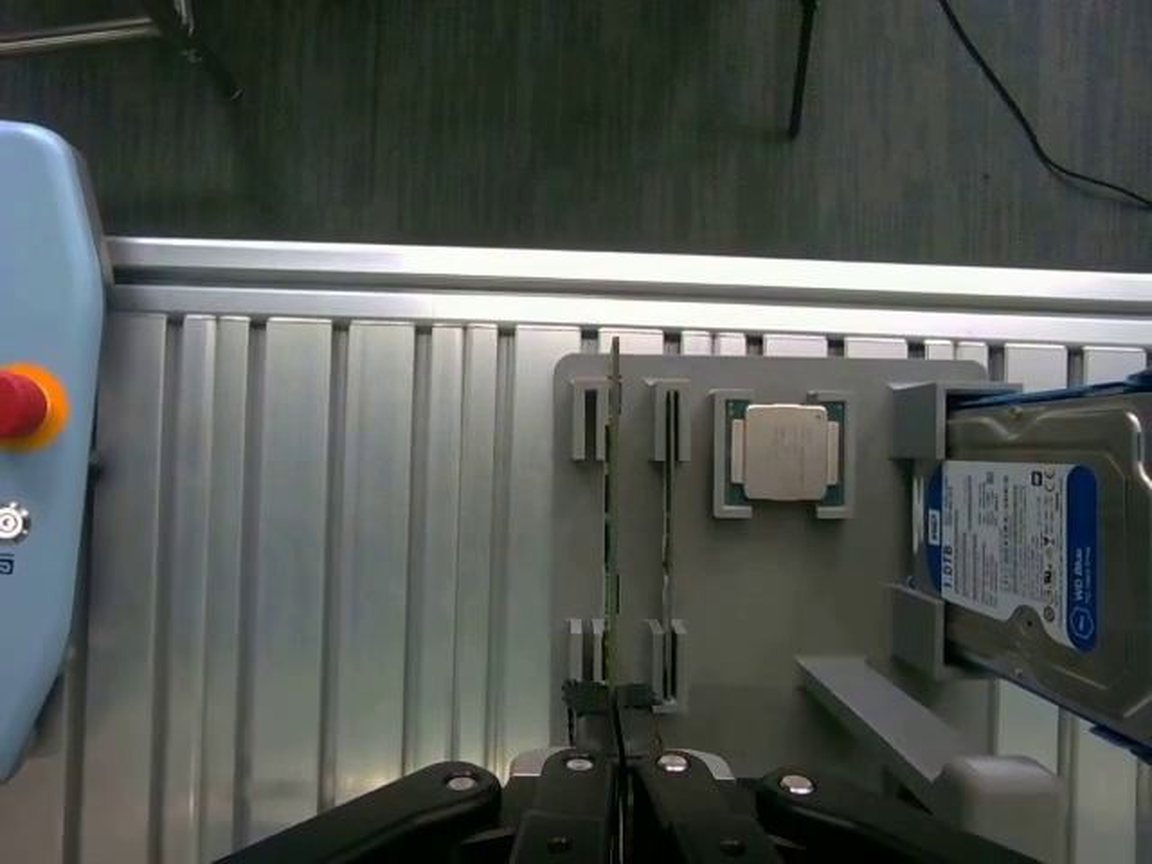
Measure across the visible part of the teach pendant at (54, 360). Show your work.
Actual span ≈ 24.0 cm
Edge pixels: (54, 134), (54, 681)
Span in the image = 681 - 134 = 547 px
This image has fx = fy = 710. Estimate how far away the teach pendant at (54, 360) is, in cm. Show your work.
Depth = focal length * actual span / span in the image = 710 * 24.0 / 547 = 31.2 cm
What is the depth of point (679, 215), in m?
1.183
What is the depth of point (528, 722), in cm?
33.5
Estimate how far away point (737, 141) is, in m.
1.191
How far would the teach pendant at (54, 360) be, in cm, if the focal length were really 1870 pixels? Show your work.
Depth = focal length * actual span / span in the image = 1870 * 24.0 / 547 = 82.0 cm
